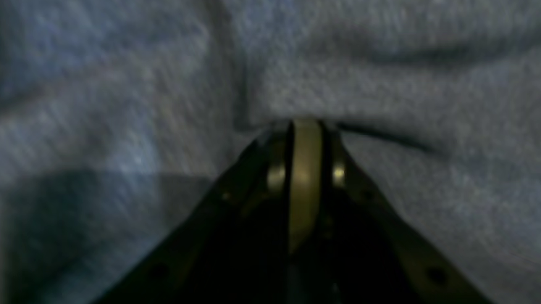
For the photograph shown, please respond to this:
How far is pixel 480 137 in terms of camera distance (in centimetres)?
12.7

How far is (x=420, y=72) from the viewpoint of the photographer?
5.01 inches

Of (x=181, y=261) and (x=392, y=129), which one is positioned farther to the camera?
(x=392, y=129)

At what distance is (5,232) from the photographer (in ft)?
0.40

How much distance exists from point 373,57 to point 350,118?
25mm

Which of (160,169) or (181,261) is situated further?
(160,169)

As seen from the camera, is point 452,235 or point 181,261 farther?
point 452,235

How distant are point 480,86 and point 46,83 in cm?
16.2

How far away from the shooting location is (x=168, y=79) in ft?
0.40

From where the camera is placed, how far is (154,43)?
125 millimetres

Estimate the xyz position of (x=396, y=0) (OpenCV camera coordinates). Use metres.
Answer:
(0.048, -0.057, 0.124)

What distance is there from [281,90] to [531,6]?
107 mm

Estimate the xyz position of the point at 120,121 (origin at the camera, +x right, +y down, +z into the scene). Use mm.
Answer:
(-52, -11, 124)

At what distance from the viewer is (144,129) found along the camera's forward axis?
123 millimetres

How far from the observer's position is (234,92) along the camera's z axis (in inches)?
4.98

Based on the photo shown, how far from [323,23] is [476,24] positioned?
61mm

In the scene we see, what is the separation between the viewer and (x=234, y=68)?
0.414 ft
